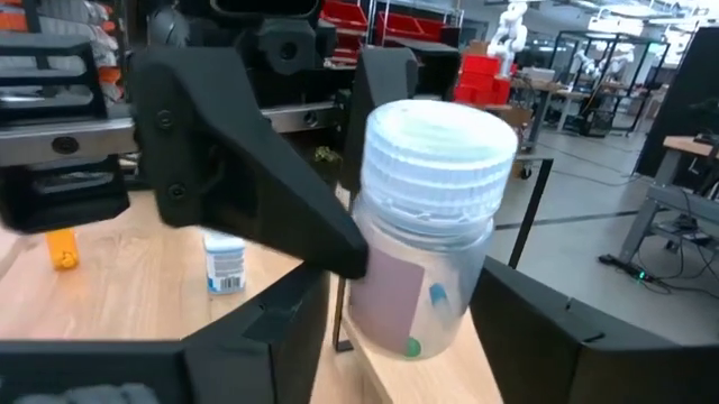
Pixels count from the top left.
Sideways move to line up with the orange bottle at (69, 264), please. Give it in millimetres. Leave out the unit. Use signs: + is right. -322
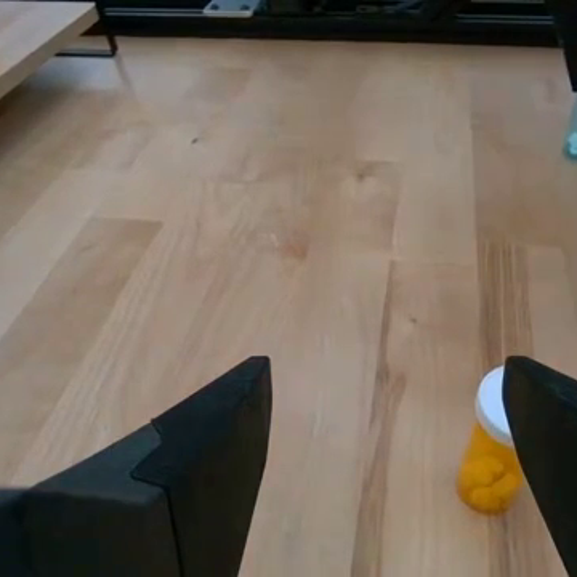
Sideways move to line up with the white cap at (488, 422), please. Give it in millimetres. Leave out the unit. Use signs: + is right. 35
